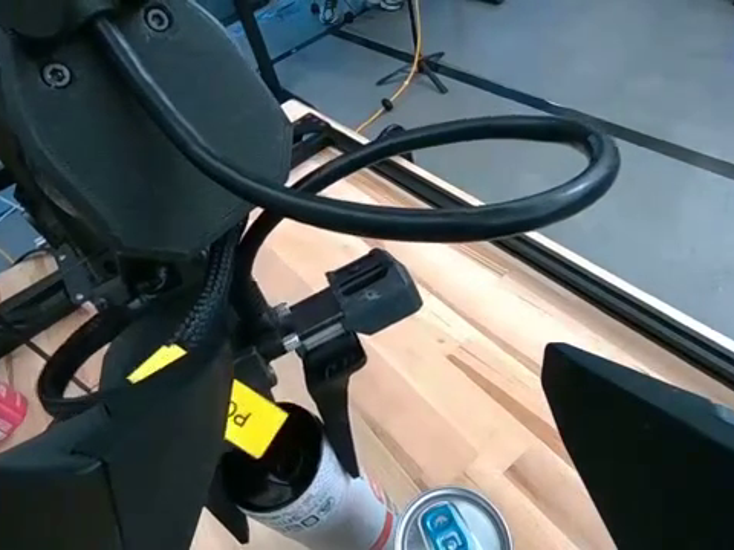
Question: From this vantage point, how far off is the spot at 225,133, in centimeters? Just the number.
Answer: 12.9

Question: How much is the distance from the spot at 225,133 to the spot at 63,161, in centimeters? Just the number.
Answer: 3.9

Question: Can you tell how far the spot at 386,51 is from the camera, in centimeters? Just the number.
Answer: 288.1

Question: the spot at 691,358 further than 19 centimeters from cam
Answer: yes

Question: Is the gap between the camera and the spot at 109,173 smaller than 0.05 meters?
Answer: no

